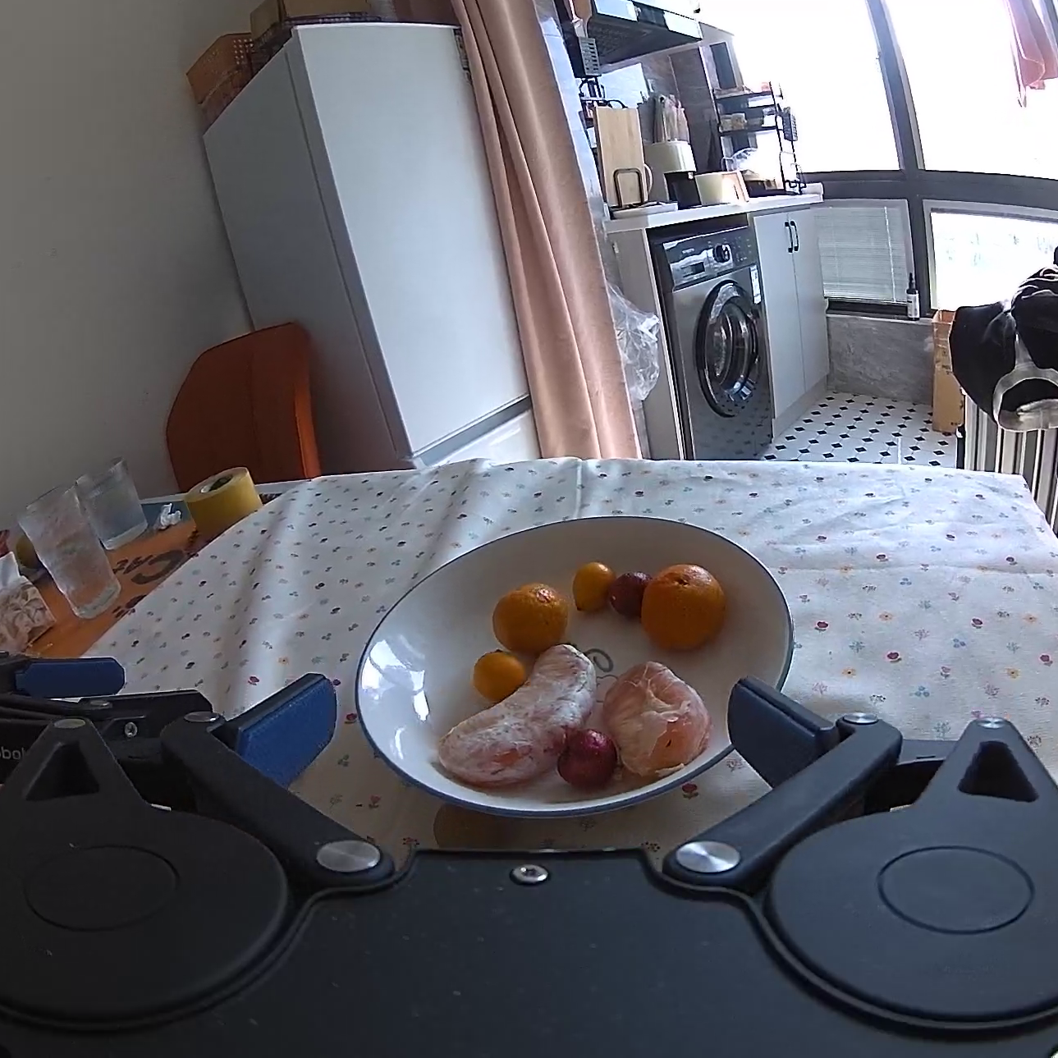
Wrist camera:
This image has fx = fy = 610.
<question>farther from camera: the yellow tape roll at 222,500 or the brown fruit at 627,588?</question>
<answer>Looks like the yellow tape roll.</answer>
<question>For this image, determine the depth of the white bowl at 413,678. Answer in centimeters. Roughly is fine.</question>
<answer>It's roughly 30cm from the lens.</answer>
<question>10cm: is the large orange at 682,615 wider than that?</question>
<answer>nope</answer>
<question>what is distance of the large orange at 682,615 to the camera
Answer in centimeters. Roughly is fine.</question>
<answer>Somewhere near 29cm.</answer>
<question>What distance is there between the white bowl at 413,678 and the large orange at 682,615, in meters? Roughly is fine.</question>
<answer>My estimate is 0.14m.</answer>
